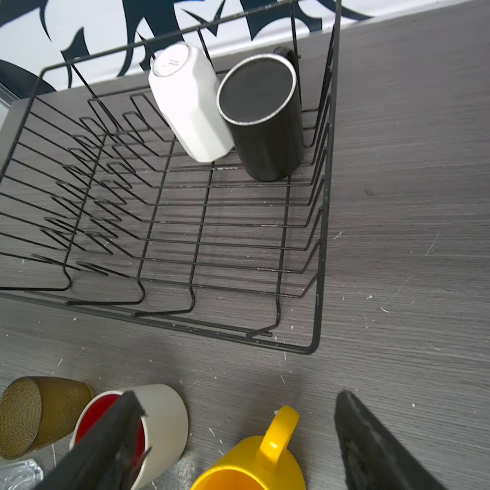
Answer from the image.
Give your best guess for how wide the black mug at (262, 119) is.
7.6cm wide.
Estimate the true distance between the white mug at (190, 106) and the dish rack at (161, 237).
Somewhere around 17.3cm.
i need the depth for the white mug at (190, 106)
The depth is 31.0cm.
